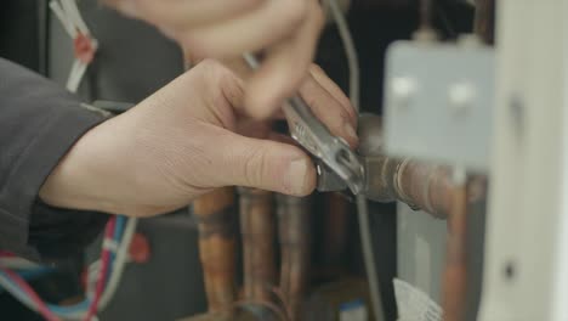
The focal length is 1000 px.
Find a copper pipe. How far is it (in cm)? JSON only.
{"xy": [408, 175], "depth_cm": 63.3}
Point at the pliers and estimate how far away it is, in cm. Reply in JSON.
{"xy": [321, 145], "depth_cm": 63.2}
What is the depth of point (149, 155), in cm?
76.4
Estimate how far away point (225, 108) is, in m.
0.755
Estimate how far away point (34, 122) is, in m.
0.790
